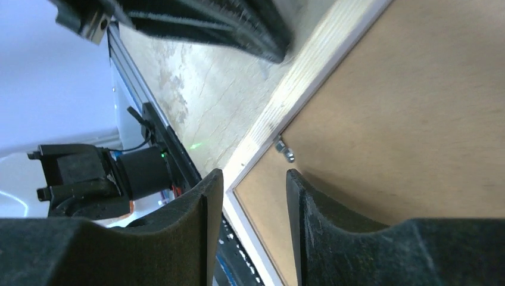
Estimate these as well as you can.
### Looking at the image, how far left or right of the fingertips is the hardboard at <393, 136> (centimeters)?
Right 6 centimeters

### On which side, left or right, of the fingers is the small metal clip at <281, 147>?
Right

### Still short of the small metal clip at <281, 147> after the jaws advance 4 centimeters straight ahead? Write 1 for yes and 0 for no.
0

